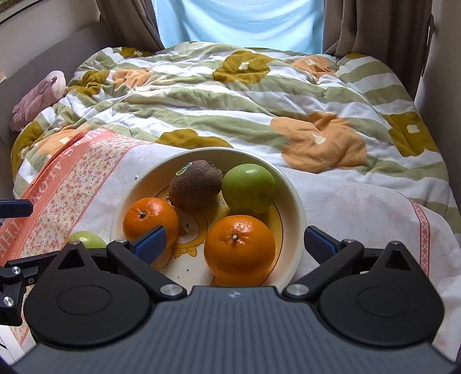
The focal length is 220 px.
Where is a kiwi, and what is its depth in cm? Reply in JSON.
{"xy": [196, 183], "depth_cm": 21.5}
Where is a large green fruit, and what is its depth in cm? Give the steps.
Position in the image: (248, 186)
Endpoints: (221, 189), (275, 189)
Span in pixels = 275 - 221 = 54 px
Physical span ≈ 5.3 cm
Depth = focal length · physical span / span in pixels = 220 · 5.3 / 54 = 21.6 cm
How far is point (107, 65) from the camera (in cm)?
100.4
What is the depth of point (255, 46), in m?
1.196
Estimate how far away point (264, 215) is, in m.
0.224
